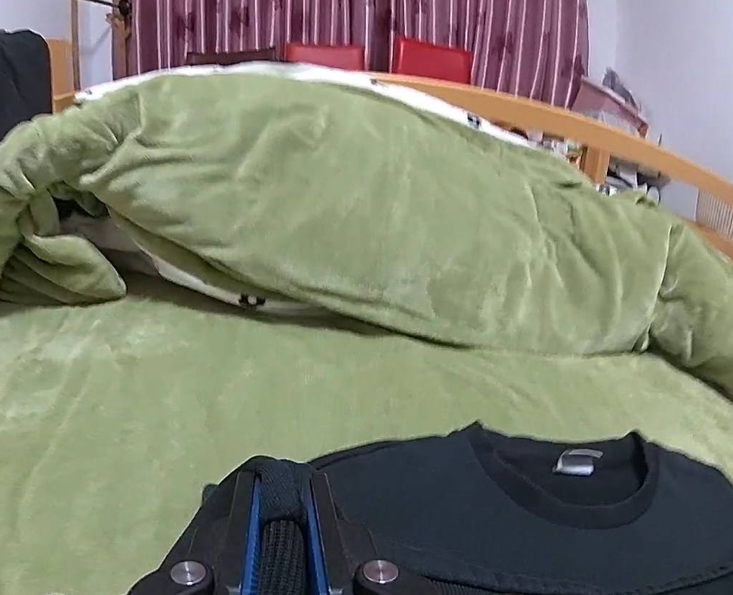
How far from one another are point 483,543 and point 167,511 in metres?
0.197

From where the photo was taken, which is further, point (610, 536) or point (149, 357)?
point (149, 357)

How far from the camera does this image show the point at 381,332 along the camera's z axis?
446 mm

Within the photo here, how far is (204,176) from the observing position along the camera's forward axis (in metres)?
0.411

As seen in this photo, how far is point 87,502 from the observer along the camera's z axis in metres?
0.220

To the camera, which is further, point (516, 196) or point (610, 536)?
point (516, 196)

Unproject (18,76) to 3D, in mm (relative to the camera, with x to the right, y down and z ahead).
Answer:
(-534, -407, 501)

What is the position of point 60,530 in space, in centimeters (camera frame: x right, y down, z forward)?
(-18.5, 14.0, 19.6)

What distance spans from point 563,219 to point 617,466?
33.2cm

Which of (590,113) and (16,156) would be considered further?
(590,113)

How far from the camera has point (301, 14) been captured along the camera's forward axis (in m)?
1.787

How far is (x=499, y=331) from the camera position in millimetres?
450

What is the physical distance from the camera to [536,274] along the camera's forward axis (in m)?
0.485

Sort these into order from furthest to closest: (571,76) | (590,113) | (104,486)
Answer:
(571,76) → (590,113) → (104,486)

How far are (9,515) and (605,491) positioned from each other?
0.430 meters

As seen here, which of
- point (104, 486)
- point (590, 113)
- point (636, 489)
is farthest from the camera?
point (590, 113)

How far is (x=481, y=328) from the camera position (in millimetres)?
449

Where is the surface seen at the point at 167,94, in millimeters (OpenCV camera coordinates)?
(-202, -233, 417)

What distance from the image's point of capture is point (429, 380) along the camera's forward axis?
1.270ft

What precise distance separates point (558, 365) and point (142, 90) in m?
0.525

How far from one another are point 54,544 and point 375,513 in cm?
20.2

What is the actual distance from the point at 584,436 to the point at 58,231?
23.01 inches

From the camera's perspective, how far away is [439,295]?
0.448m
